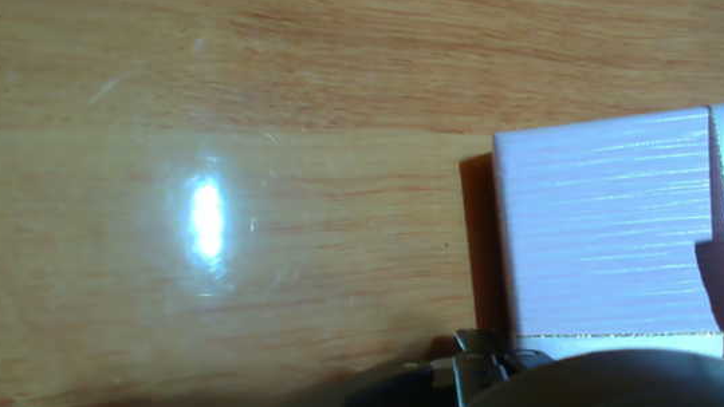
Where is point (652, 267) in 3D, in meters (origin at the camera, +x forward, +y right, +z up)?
(0.197, 0.095, -0.021)

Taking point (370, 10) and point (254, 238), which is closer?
point (254, 238)

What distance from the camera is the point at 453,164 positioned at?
0.24 m

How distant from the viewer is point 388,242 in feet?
0.75

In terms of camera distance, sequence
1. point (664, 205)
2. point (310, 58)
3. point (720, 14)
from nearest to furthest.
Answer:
point (664, 205) → point (310, 58) → point (720, 14)

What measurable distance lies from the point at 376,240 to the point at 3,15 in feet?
0.48

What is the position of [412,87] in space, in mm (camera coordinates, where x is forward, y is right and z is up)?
(241, 20, 46)

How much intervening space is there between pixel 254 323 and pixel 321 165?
6.2 cm

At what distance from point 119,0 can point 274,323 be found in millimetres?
124

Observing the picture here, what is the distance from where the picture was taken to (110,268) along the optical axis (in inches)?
7.80

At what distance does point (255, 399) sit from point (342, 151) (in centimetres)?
9.3

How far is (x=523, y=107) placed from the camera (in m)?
0.26

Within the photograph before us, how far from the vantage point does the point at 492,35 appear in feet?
0.84

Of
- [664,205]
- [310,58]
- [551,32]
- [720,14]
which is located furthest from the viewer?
[720,14]

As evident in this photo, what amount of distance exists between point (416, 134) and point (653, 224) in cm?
9.1

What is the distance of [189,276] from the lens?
20.5 cm

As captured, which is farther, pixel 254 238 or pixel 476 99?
pixel 476 99

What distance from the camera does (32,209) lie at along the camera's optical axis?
194 mm

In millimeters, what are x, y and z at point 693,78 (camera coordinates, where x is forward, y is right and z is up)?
(286, 157, 59)

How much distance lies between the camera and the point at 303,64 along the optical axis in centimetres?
22.9

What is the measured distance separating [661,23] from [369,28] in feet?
0.48

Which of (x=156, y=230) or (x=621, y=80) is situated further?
(x=621, y=80)

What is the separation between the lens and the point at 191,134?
0.698 ft
